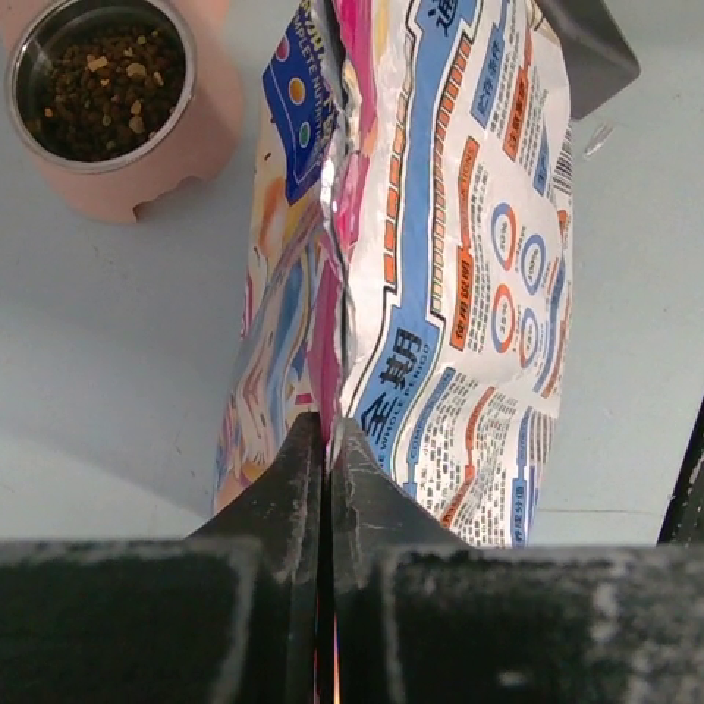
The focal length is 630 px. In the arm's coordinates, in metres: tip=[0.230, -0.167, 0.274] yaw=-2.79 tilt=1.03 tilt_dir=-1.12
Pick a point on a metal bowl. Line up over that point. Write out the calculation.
Metal bowl: at (25, 84)
Where the gripper would land: (397, 437)
Error right in the picture ≈ -0.245 m
Error up in the picture ≈ 0.238 m
Picture right, in the arm's axes = (cos(yaw), sin(yaw)) = (cos(-2.79), sin(-2.79)) = (-0.939, -0.344)
Picture up, in the arm's axes = (-sin(yaw), cos(yaw)) = (0.344, -0.939)
Move = error right · picture right + error up · picture up = -0.245 · (-0.939, -0.344) + 0.238 · (0.344, -0.939) = (0.312, -0.139) m
Target = tip + move = (0.230, -0.167) + (0.312, -0.139) = (0.542, -0.306) m
Distance to move = √(0.312² + (-0.139)²) = 0.342 m
Already lined up (within 0.02 m)? 0.342 ≥ 0.02, so no
